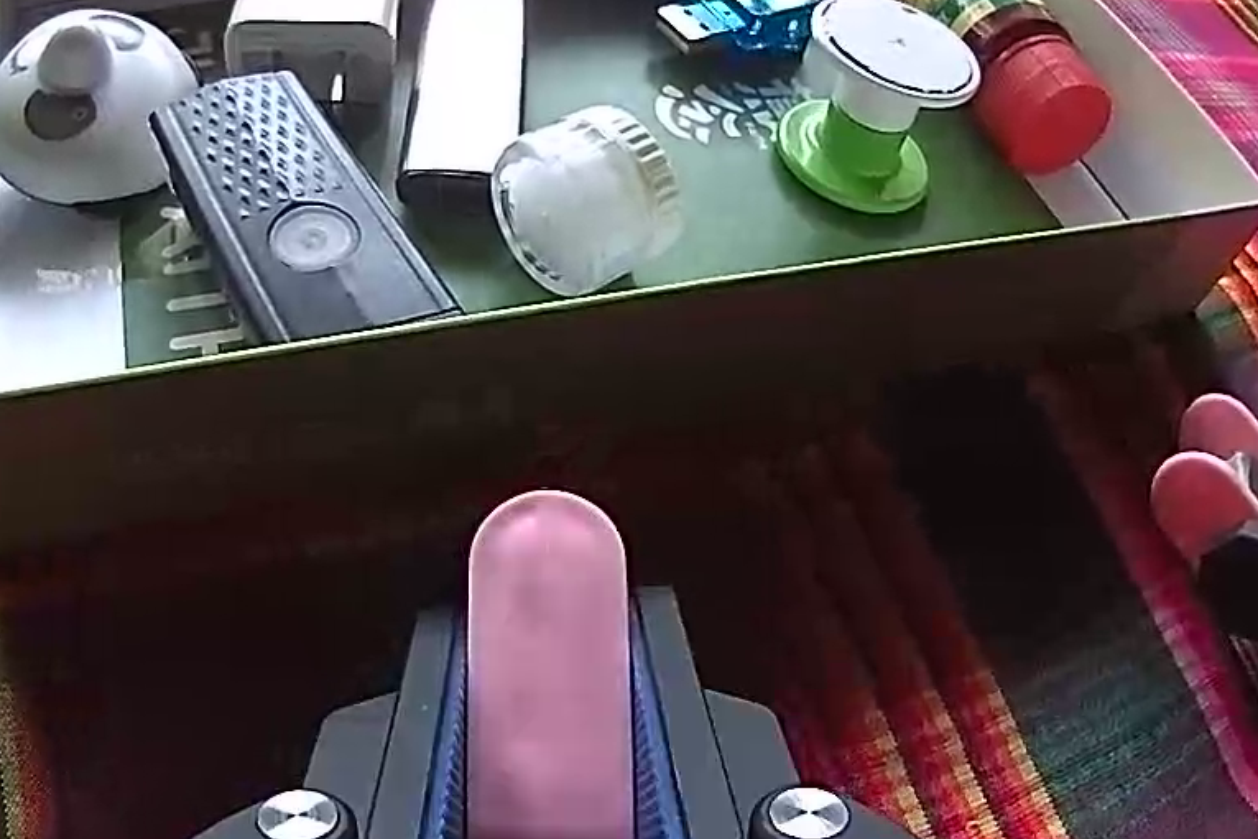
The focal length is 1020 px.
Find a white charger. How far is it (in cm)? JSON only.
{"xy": [318, 0], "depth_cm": 18.4}
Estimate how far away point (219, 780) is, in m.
0.12
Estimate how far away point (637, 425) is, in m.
0.15
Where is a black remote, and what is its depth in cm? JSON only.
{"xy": [293, 214], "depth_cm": 14.3}
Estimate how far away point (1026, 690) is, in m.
0.14
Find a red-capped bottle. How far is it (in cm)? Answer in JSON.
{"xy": [1025, 66], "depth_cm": 19.3}
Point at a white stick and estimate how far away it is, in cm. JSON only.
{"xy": [466, 91], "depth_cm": 18.5}
